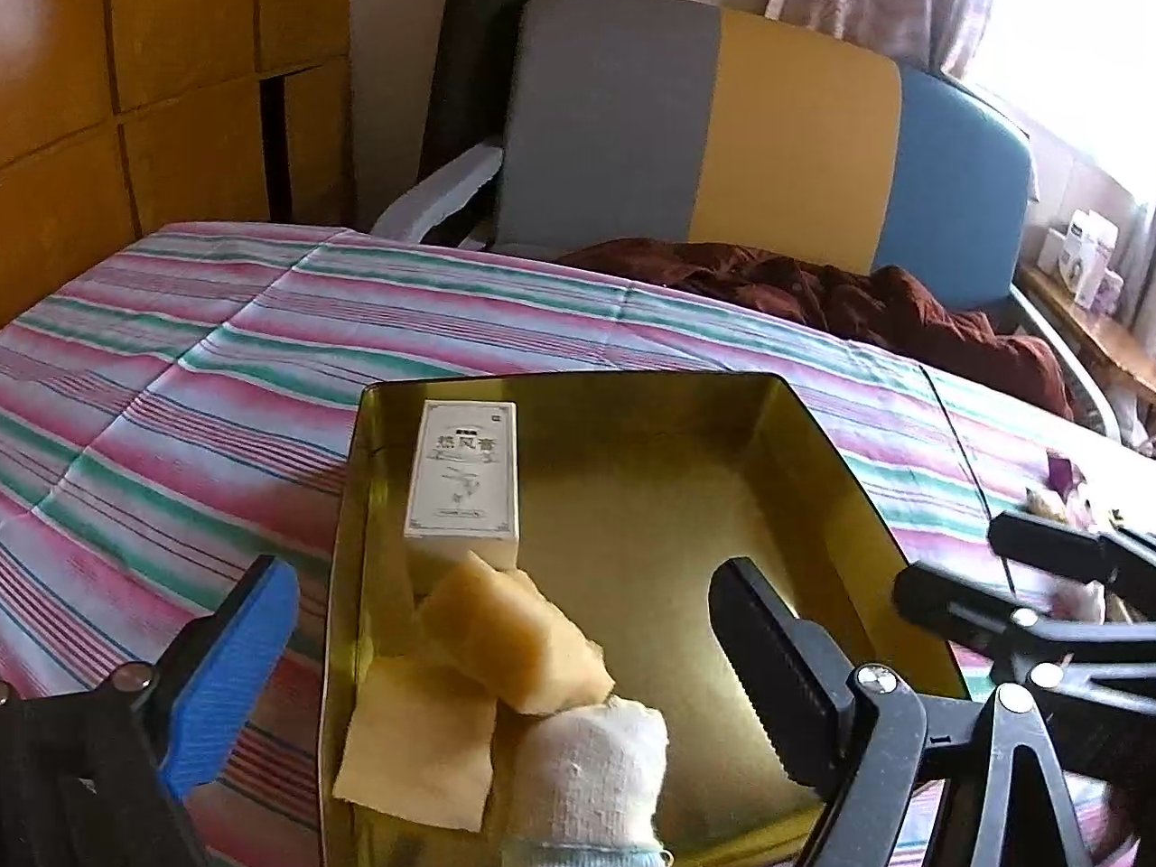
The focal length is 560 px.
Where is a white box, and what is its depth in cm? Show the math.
Position in the image: (462, 468)
Edge pixels: (410, 482), (517, 486)
Span in the image = √((517 - 410)² + (486 - 482)²) = 107 px
Physical span ≈ 5.2 cm
Distance = focal length · physical span / span in the image = 560 · 5.2 / 107 = 27.2 cm
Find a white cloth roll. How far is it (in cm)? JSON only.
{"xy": [587, 785], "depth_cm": 15.6}
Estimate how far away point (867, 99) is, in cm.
75.4
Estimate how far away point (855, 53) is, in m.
0.734
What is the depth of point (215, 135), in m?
0.849
